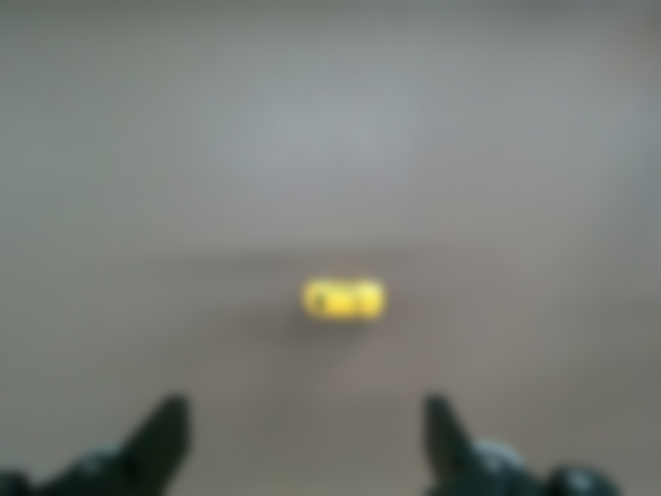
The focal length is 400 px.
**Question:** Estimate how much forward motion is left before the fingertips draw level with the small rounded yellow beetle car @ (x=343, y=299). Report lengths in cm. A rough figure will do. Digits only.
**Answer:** 36

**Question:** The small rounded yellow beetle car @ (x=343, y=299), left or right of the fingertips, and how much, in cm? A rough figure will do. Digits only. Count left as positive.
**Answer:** -2

